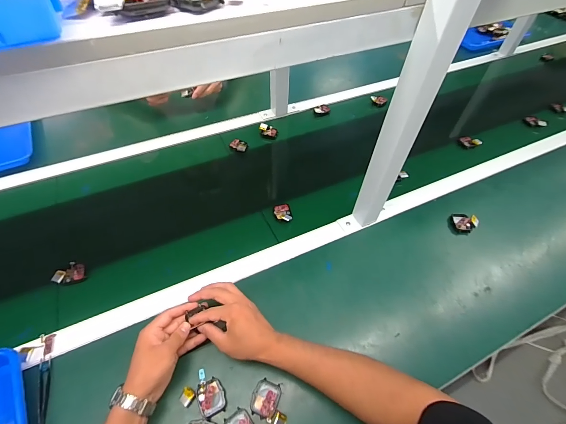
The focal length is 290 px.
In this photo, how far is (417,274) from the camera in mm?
556

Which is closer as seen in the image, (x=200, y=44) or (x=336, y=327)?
(x=200, y=44)

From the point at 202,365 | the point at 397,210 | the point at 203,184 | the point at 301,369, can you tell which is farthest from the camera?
the point at 203,184

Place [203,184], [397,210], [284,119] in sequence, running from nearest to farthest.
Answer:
[397,210] < [284,119] < [203,184]

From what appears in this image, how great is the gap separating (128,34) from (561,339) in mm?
1550

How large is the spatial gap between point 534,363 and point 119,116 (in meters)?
1.629

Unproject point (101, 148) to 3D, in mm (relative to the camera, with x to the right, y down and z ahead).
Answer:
(-530, -186, 854)

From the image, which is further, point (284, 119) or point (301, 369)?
point (284, 119)

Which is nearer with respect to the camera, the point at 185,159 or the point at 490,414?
the point at 185,159

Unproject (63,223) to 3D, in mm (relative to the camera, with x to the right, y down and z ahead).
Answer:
(-811, 43, 1077)

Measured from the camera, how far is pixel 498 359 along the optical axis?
103.8 cm

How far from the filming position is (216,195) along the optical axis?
1287 mm

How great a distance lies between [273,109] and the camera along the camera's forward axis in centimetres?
84.2

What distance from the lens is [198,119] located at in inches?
37.27

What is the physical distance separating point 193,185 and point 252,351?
37.36 inches

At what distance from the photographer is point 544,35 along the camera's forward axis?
1163 mm

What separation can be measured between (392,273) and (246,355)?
318mm

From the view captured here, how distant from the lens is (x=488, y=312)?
52.4 cm

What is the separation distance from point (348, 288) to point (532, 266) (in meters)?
0.370

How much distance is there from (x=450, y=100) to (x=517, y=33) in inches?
11.43

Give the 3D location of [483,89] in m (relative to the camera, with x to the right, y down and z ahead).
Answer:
(0.796, -0.486, 1.155)

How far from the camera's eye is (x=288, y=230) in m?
0.623

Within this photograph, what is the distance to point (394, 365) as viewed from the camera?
469 millimetres
